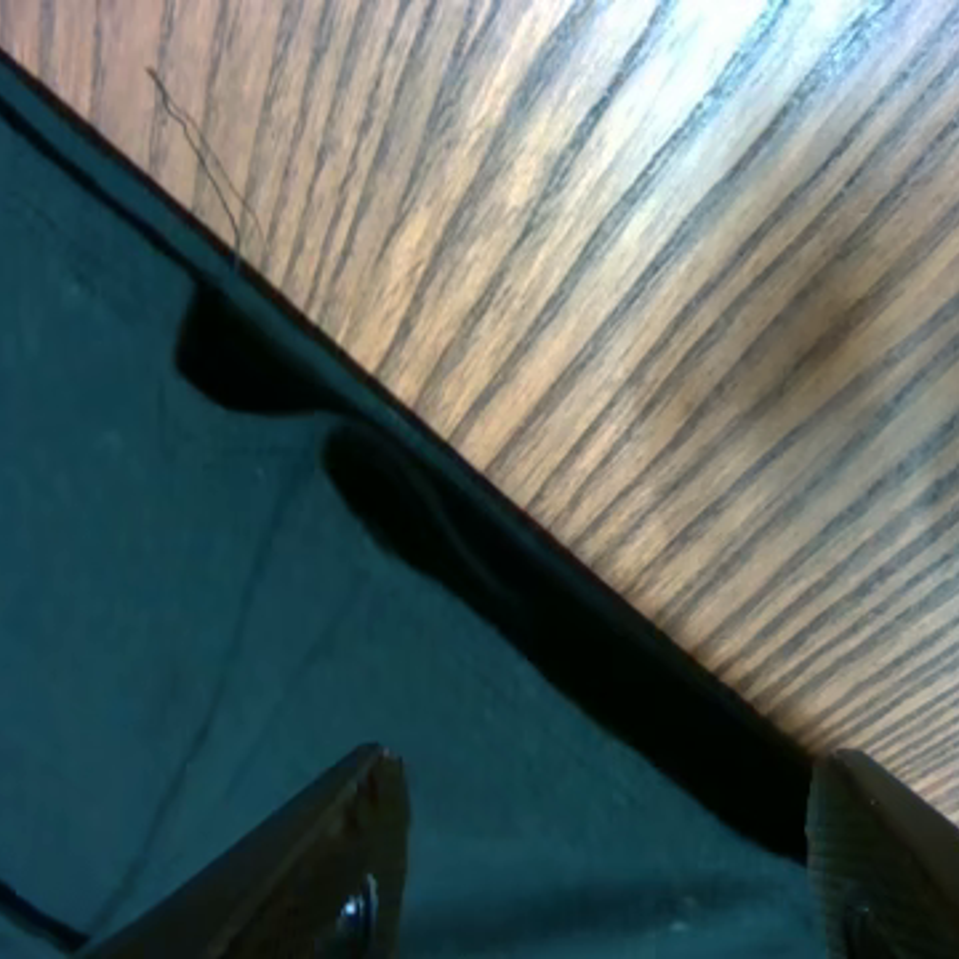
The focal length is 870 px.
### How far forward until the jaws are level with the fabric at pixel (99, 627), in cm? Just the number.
12

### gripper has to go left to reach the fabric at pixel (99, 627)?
yes

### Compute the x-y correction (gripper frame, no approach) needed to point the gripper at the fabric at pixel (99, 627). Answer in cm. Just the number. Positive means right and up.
-14, -6

